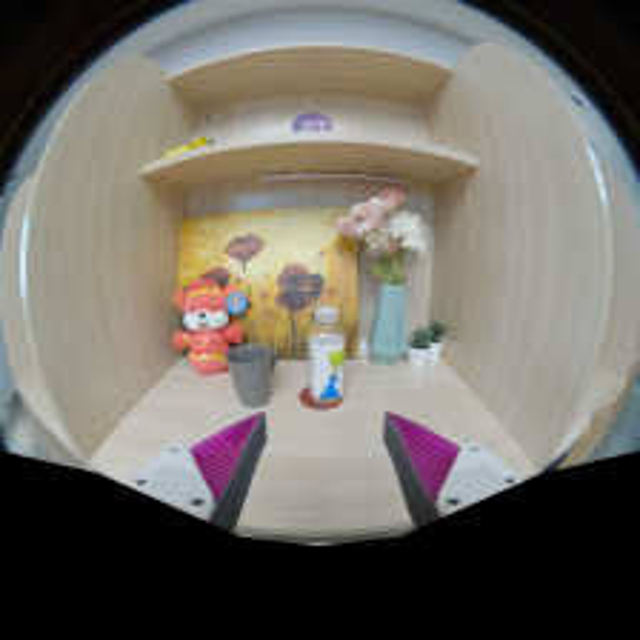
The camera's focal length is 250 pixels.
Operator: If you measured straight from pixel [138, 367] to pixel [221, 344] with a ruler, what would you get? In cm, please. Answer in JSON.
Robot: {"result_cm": 22}
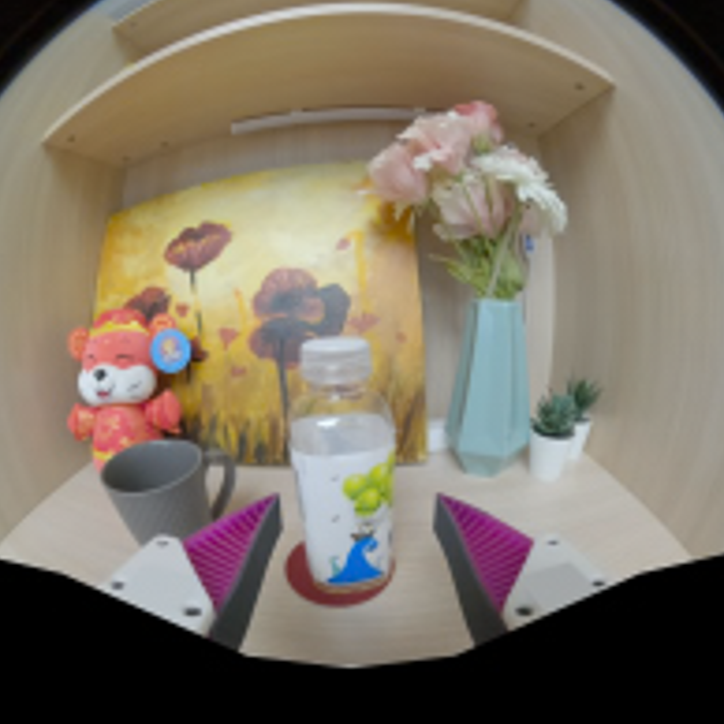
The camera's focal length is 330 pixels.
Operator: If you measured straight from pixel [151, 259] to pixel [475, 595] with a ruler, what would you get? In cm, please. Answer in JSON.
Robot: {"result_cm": 52}
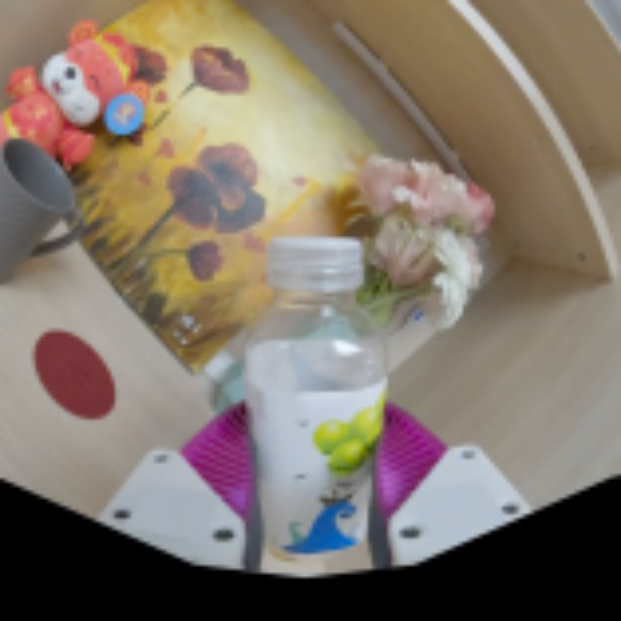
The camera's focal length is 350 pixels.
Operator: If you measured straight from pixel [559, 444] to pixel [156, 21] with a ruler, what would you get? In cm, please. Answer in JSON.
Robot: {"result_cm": 75}
